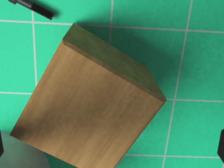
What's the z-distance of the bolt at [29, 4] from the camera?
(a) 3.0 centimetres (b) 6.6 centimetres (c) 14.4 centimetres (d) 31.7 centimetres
c
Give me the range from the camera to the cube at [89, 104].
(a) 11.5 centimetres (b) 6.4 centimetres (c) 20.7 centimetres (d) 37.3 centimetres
a
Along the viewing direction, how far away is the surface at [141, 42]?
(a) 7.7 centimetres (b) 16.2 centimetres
b
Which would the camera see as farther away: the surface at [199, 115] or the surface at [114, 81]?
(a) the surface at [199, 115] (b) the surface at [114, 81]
a
